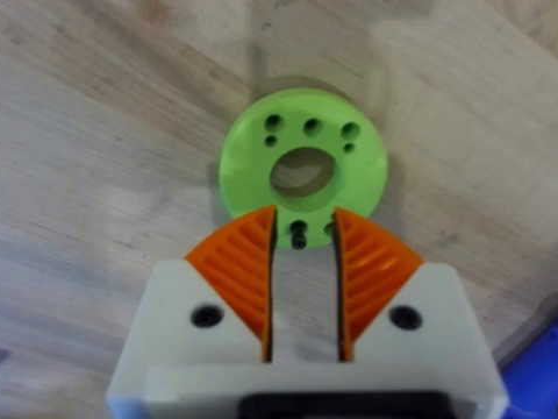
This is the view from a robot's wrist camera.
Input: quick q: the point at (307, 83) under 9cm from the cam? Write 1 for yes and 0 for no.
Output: 0
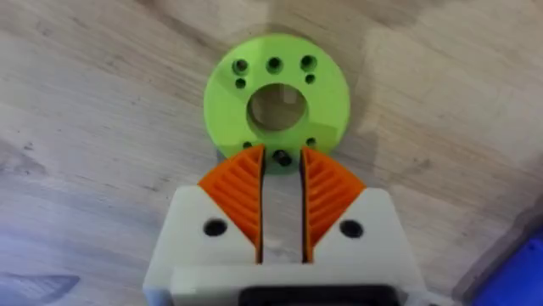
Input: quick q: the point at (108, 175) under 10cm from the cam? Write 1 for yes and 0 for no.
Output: 0
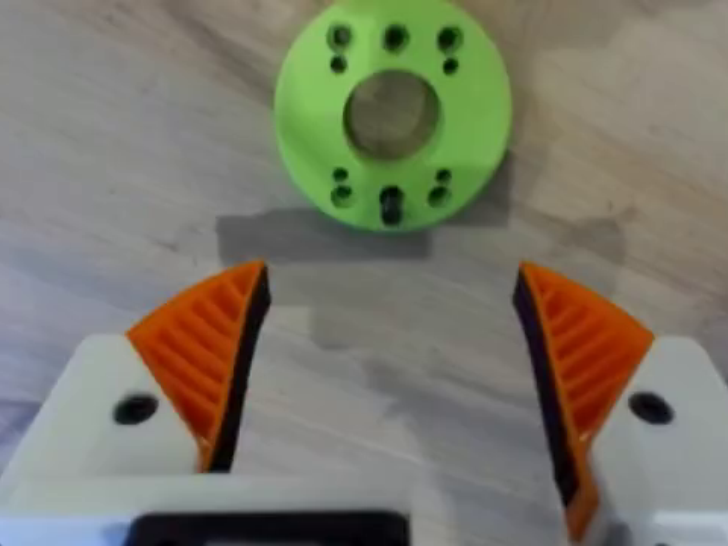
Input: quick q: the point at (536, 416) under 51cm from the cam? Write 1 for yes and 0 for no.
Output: 1
